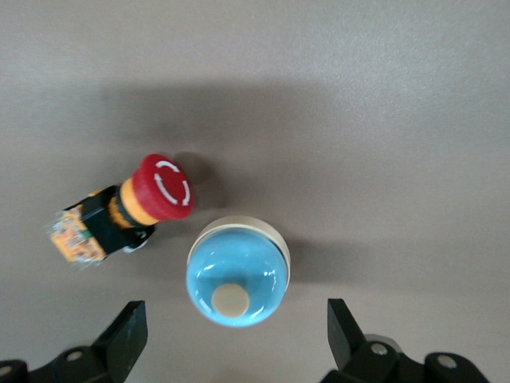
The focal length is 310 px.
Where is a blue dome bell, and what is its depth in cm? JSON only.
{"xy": [237, 270], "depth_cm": 15.8}
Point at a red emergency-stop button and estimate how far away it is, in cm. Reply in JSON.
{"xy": [119, 211], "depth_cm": 16.4}
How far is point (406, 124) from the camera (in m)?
0.162
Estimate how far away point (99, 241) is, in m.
0.171
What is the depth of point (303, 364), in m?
0.218
